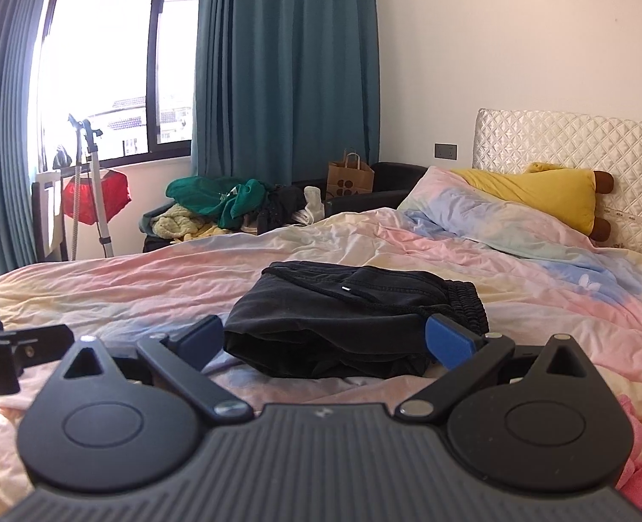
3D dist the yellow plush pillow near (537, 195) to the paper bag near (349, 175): 46.9 inches
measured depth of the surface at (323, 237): 36.5 inches
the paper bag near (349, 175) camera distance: 74.6 inches
